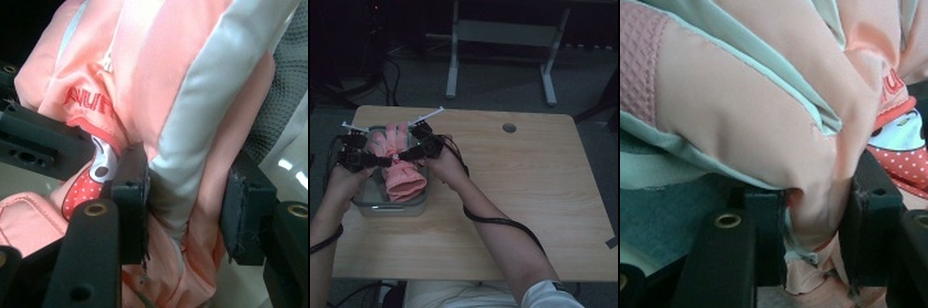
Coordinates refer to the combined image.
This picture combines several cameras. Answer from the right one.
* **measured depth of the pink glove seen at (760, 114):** 7.6 centimeters
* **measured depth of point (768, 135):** 7.7 centimeters
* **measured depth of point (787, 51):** 7.7 centimeters
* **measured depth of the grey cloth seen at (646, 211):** 18.1 centimeters
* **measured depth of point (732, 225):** 7.3 centimeters
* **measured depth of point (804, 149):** 8.0 centimeters
